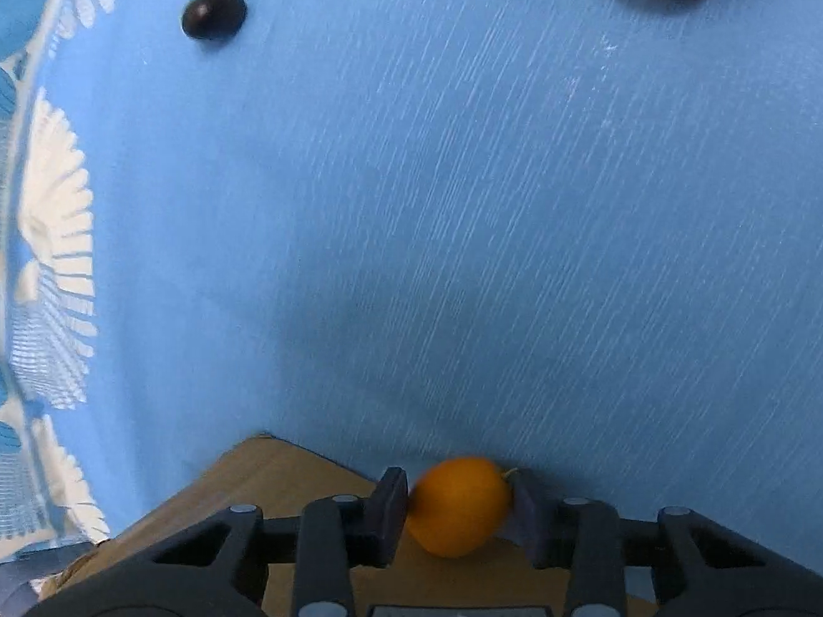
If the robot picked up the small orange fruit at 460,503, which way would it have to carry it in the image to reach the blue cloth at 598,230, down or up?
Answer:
up
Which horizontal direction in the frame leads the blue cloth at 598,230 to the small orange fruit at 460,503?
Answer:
left
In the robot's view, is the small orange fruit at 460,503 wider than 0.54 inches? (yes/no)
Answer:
yes
